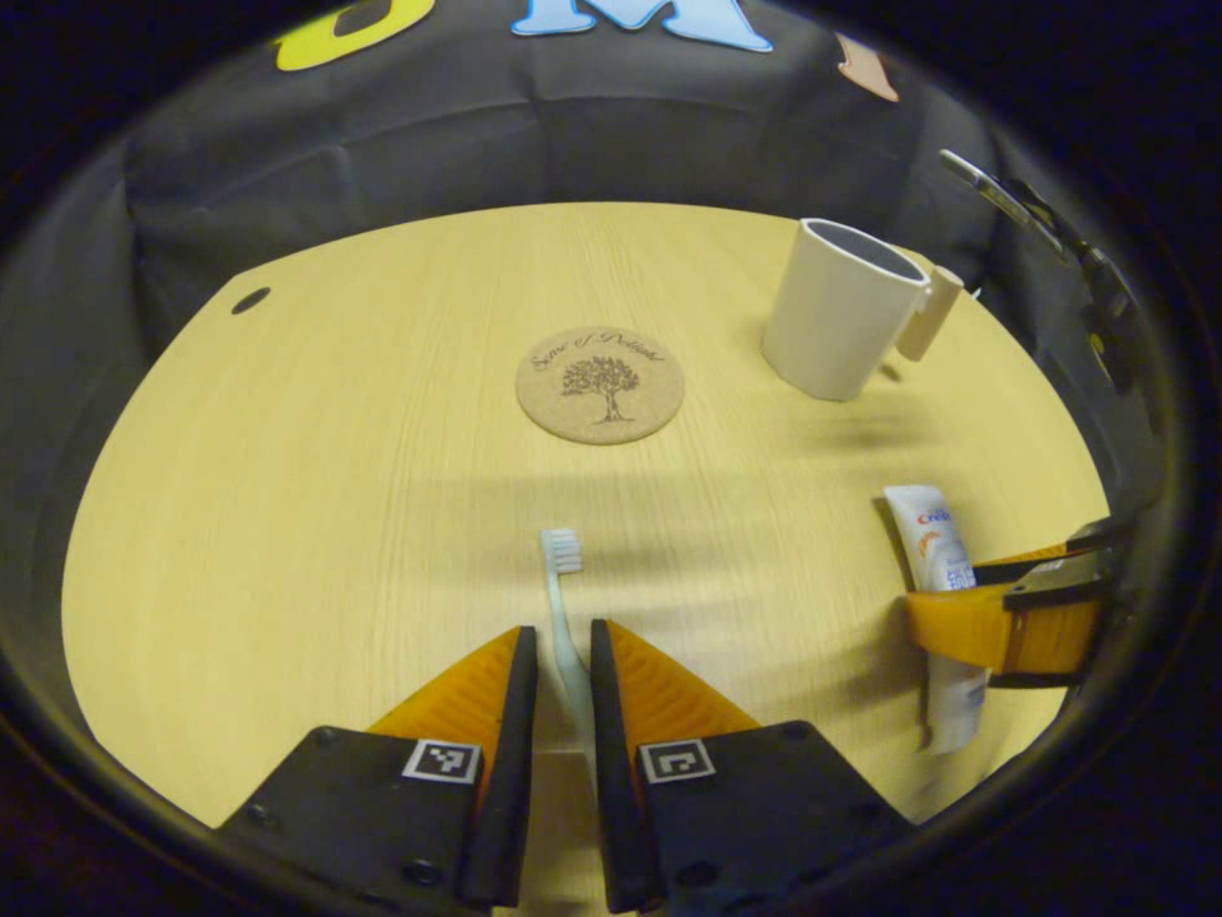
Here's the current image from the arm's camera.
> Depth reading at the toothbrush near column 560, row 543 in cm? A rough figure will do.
17 centimetres
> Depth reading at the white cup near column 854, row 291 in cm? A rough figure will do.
14 centimetres
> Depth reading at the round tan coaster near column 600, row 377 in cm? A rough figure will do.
22 centimetres
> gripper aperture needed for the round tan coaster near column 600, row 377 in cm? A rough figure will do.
9 centimetres
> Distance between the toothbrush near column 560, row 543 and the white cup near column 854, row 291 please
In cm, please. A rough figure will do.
20 centimetres
